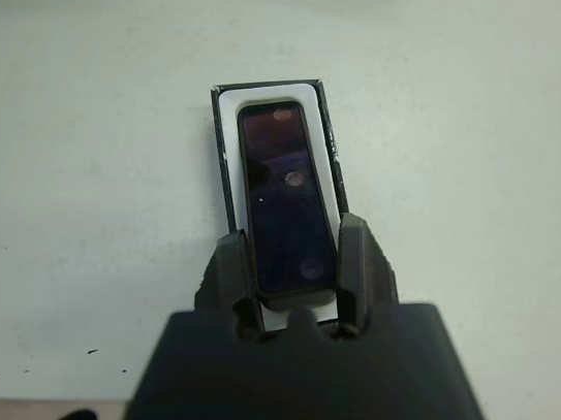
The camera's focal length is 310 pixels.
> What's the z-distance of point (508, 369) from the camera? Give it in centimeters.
Looks like 13.1cm.
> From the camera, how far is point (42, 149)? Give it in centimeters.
14.5cm.
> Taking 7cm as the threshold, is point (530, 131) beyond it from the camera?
yes
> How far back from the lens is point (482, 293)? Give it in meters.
About 0.141m from the camera.
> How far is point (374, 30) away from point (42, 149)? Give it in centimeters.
~17.6cm
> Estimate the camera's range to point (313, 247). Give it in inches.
Roughly 4.3in.
